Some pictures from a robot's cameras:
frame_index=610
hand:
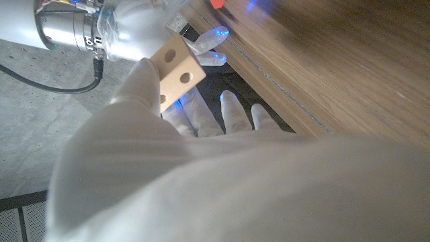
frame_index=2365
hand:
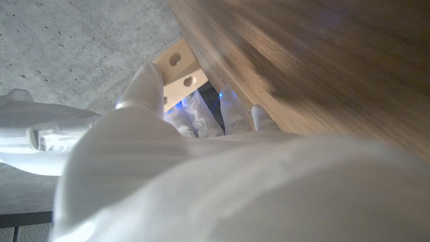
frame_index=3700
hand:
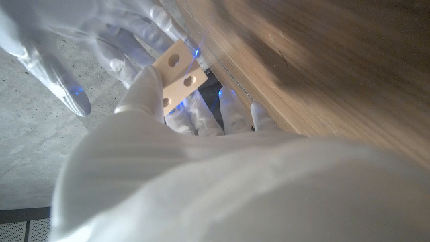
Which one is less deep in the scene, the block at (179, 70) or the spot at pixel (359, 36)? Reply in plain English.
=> The spot at pixel (359, 36), it seems.
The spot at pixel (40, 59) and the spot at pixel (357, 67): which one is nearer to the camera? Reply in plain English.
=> The spot at pixel (357, 67) is closer.
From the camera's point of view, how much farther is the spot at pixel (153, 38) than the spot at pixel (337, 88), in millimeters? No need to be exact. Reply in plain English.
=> Close to 66 millimeters.
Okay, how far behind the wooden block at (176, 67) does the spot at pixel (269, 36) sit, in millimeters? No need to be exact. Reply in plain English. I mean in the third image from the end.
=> By about 108 millimeters.
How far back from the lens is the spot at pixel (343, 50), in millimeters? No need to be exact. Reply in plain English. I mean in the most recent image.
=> 95 millimeters or so.
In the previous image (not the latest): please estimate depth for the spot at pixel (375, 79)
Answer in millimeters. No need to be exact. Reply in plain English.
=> It's 80 millimeters away.
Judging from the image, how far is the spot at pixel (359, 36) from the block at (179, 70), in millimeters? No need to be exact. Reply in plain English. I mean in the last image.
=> roughly 119 millimeters
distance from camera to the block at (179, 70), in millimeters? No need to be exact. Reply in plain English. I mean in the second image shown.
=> 139 millimeters or so.
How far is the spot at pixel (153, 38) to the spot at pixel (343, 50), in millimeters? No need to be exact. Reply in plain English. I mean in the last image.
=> That's roughly 186 millimeters.
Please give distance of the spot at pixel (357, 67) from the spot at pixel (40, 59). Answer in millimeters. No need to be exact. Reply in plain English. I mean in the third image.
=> Estimated: 259 millimeters.
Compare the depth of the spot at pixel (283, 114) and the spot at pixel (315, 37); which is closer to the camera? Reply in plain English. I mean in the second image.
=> Pretty sure it's the spot at pixel (315, 37).
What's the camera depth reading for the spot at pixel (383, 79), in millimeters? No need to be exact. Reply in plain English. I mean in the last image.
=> It's 85 millimeters away.
